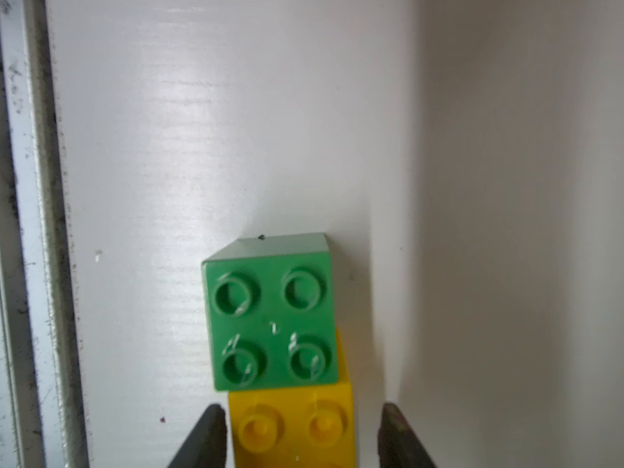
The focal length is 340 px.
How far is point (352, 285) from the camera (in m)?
0.119
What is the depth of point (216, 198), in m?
0.115
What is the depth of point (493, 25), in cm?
10.9
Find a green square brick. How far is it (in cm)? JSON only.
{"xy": [268, 289], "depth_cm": 8.1}
